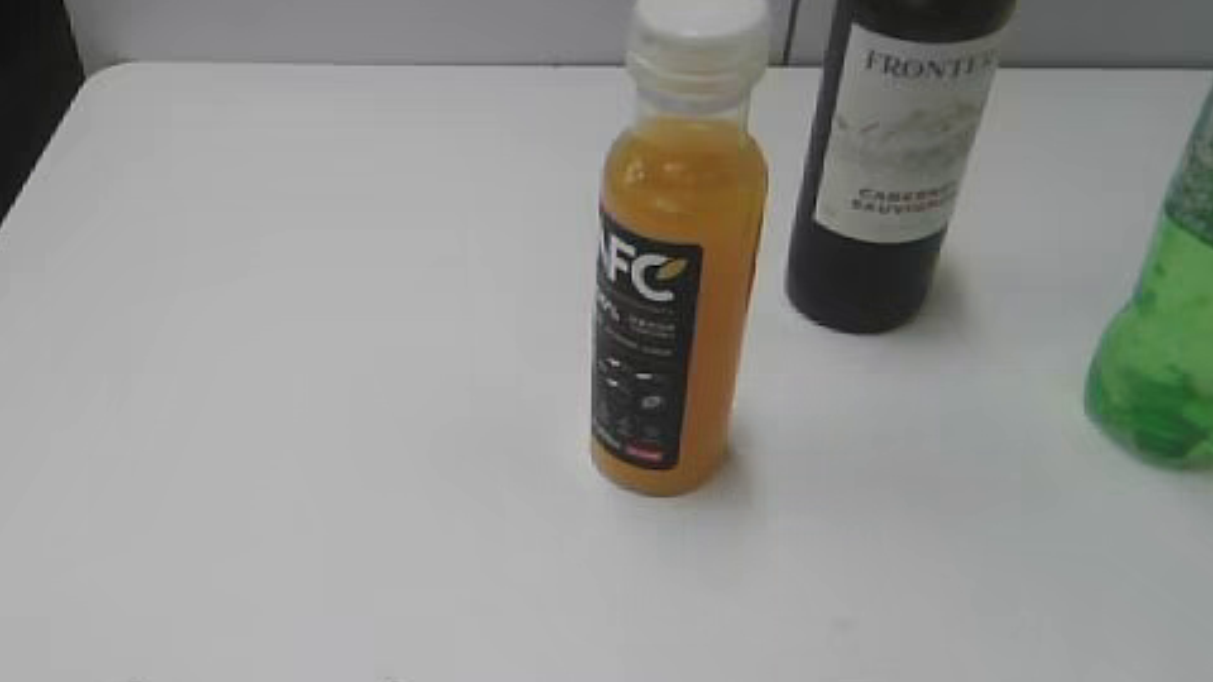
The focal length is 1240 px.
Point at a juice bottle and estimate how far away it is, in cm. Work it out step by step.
Location: (678, 243)
Endpoints: (600, 230), (759, 239)
Apparent span = sqrt((759 - 600)**2 + (239 - 230)**2) = 159 px
Physical span ~ 5.0 cm
Distance from the camera = focal length * physical span / apparent span = 1240 * 5.0 / 159 = 39.0 cm
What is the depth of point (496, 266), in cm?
57.2
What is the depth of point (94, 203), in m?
0.610
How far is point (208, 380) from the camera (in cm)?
51.9
